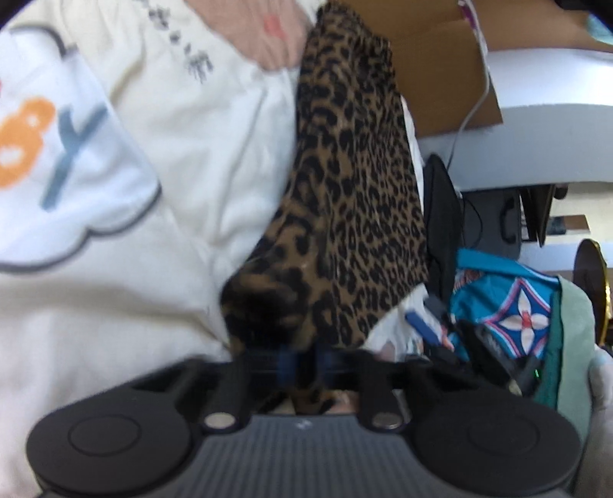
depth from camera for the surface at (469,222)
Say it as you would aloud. eighty-six centimetres
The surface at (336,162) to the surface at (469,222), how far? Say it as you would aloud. eighty-six centimetres
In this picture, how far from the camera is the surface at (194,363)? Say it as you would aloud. eight centimetres
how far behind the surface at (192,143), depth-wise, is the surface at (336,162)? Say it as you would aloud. seven centimetres
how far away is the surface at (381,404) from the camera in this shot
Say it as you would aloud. seven centimetres
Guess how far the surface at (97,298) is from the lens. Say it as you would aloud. nine centimetres
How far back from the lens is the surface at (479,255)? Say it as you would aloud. sixty-two centimetres
